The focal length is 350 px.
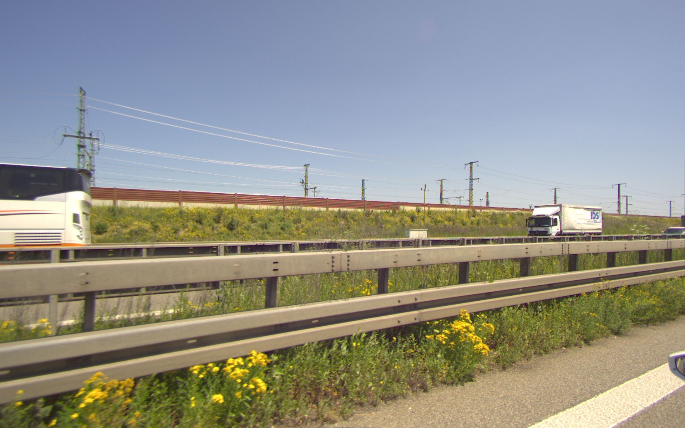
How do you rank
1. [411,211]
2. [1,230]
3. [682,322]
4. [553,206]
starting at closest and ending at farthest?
[682,322], [1,230], [553,206], [411,211]

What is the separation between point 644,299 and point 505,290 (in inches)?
103

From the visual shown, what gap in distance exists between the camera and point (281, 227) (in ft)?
106

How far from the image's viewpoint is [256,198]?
35641 millimetres

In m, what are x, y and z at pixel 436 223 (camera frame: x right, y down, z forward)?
(9.97, 0.74, 38.38)

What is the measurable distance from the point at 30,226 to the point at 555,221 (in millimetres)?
36503

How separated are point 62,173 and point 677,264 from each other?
16.9 m

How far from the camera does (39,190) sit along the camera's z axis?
11134mm

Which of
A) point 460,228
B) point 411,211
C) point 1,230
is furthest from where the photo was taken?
point 411,211

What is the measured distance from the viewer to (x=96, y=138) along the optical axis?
38.2 metres

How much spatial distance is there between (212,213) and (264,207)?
540 cm

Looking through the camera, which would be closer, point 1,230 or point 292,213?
point 1,230

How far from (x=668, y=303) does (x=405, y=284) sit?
174 inches

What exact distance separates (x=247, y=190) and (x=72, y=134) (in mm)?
19882

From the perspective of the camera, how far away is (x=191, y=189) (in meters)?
32.7

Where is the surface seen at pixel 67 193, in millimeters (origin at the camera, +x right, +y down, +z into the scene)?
(-9001, -706, 11410)

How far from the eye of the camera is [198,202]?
33.0 metres

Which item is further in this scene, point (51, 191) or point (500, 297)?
point (51, 191)

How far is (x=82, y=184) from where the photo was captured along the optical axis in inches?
459

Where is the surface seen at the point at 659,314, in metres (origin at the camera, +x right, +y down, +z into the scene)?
(4.76, 1.42, 5.32)

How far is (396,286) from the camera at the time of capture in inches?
177

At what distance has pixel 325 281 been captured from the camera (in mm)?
4776

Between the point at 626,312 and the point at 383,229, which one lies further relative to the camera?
the point at 383,229
